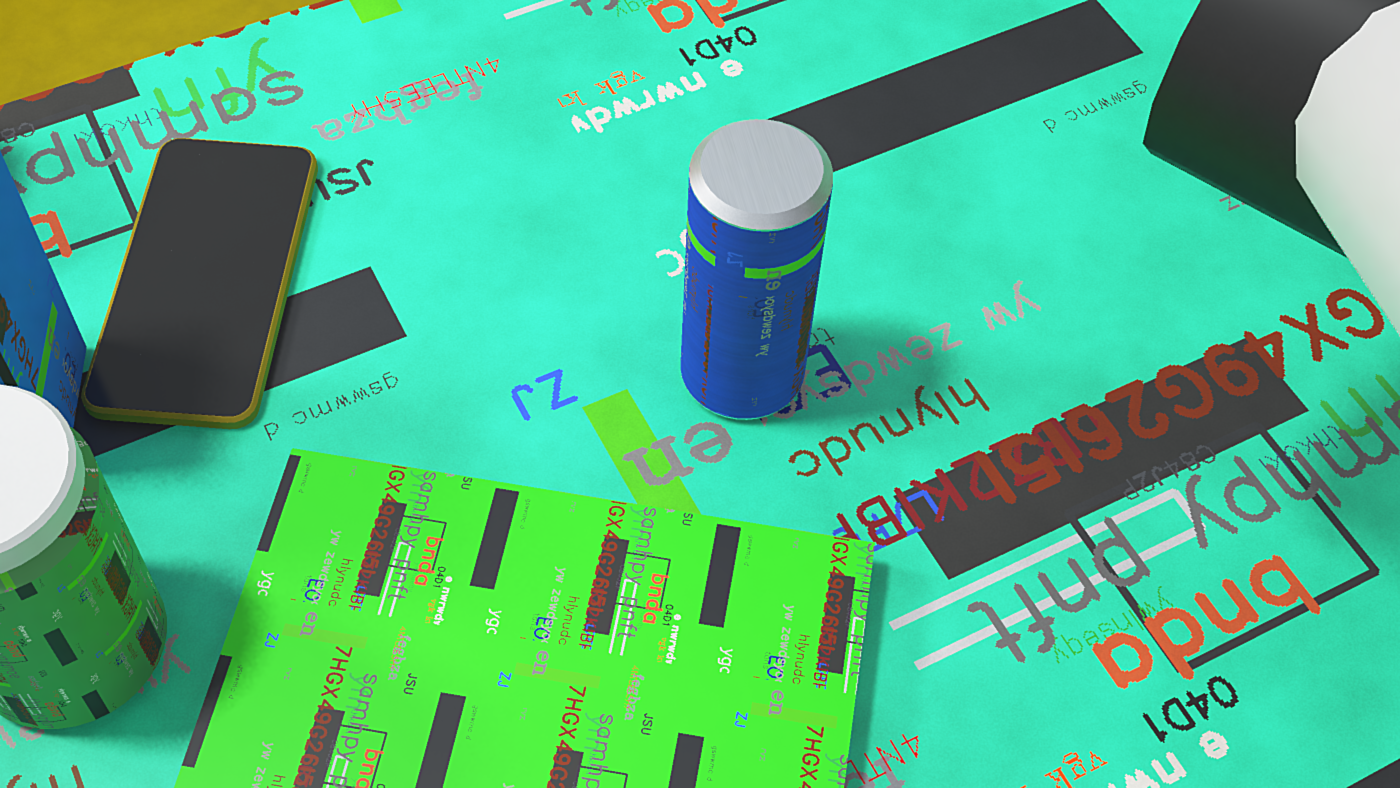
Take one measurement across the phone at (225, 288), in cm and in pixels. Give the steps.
Actual size ≈ 7.5 cm
Opposite edges: (122, 263), (284, 303)
Size in the image = √((284 - 122)² + (303 - 263)²) = 167 px
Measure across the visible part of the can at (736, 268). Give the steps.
Actual size ≈ 5.1 cm
Opposite edges: (685, 265), (819, 273)
Size in the image = √((819 - 685)² + (273 - 265)²) = 134 px
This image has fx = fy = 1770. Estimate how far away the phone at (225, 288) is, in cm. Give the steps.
Depth = focal length · actual size / size in the image = 1770 · 7.5 / 167 = 79.5 cm
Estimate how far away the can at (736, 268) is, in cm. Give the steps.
Depth = focal length · actual size / size in the image = 1770 · 5.1 / 134 = 67.4 cm
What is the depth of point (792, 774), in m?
0.64
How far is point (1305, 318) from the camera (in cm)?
78.5
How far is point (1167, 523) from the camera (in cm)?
72.5
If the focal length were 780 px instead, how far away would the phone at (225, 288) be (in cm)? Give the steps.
Depth = focal length · actual size / size in the image = 780 · 7.5 / 167 = 35.0 cm
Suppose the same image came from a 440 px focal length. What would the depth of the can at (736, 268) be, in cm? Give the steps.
Depth = focal length · actual size / size in the image = 440 · 5.1 / 134 = 16.7 cm
